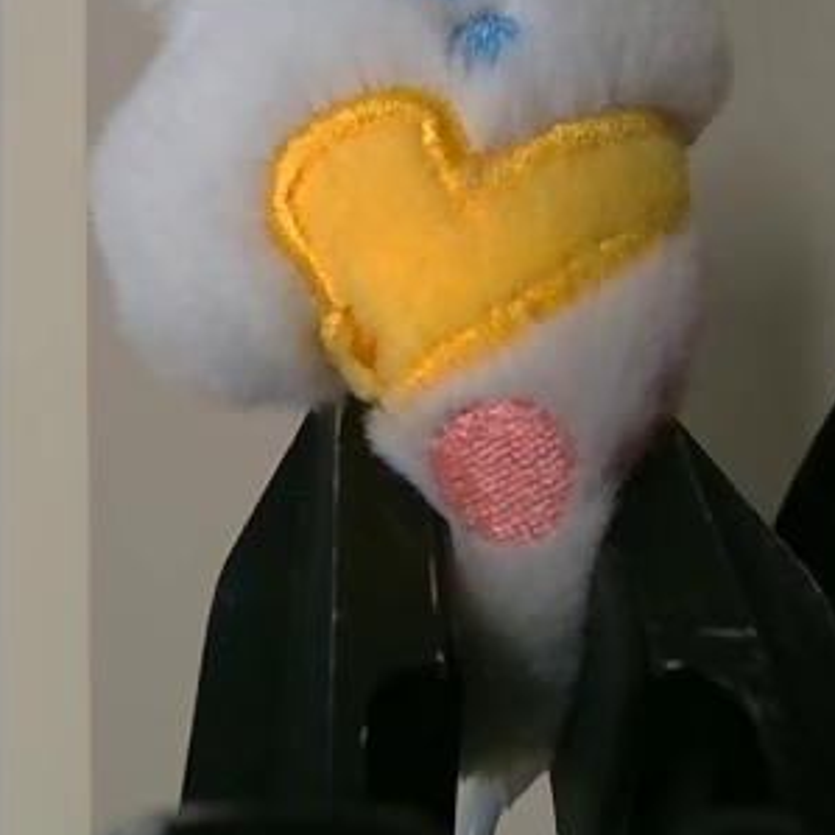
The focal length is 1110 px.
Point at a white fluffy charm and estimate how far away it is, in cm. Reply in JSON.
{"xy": [417, 143], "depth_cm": 6.8}
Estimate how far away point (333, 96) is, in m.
0.070
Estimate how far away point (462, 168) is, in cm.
6.7
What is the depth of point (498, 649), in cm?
6.7
